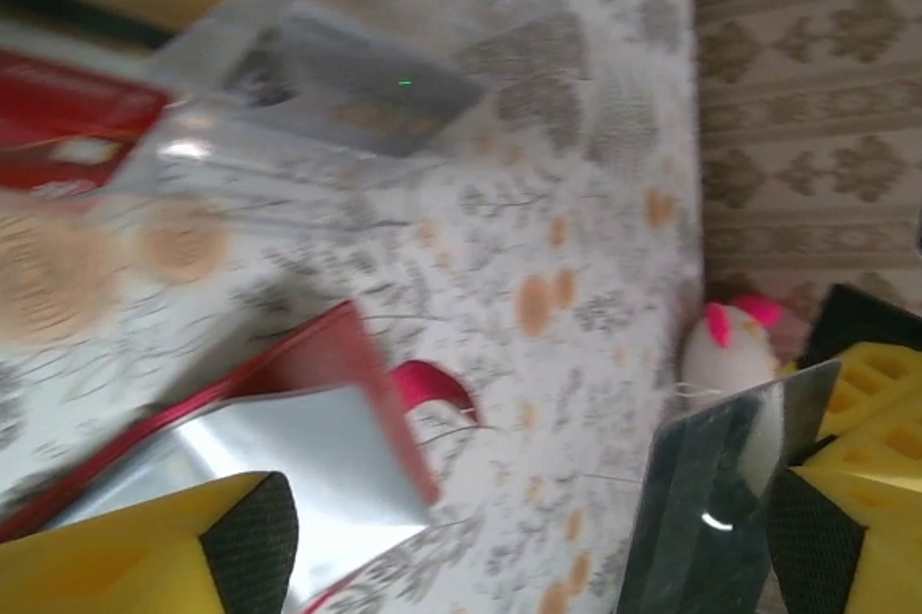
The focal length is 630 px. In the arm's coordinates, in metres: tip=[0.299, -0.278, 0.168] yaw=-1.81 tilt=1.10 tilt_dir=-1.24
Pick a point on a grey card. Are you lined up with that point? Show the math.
Grey card: at (362, 100)
Where the gripper would land if it went straight down: (66, 412)
Offset right in the picture ≈ 0.059 m
Offset up in the picture ≈ 0.094 m
Picture right, in the arm's axes = (cos(yaw), sin(yaw)) = (cos(-1.81), sin(-1.81)) = (-0.237, -0.972)
Picture up, in the arm's axes = (-sin(yaw), cos(yaw)) = (0.972, -0.237)
Move = offset right · picture right + offset up · picture up = 0.059 · (-0.237, -0.972) + 0.094 · (0.972, -0.237) = (0.077, -0.080) m
Target = tip + move = (0.299, -0.278) + (0.077, -0.080) = (0.376, -0.358) m
Length of the move = √(0.077² + (-0.080)²) = 0.111 m
Lined up (within 0.02 m)? 0.111 ≥ 0.02, so no
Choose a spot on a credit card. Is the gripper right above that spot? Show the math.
Credit card: at (715, 528)
Where the gripper would land if it went straight down: (66, 412)
Offset right in the picture ≈ 0.049 m
Offset up in the picture ≈ -0.017 m
Picture right, in the arm's axes = (cos(yaw), sin(yaw)) = (cos(-1.81), sin(-1.81)) = (-0.237, -0.972)
Picture up, in the arm's axes = (-sin(yaw), cos(yaw)) = (0.972, -0.237)
Move = offset right · picture right + offset up · picture up = 0.049 · (-0.237, -0.972) + (-0.017) · (0.972, -0.237) = (-0.028, -0.044) m
Target = tip + move = (0.299, -0.278) + (-0.028, -0.044) = (0.271, -0.322) m
Length of the move = √((-0.028)² + (-0.044)²) = 0.052 m
Lined up (within 0.02 m)? 0.052 ≥ 0.02, so no
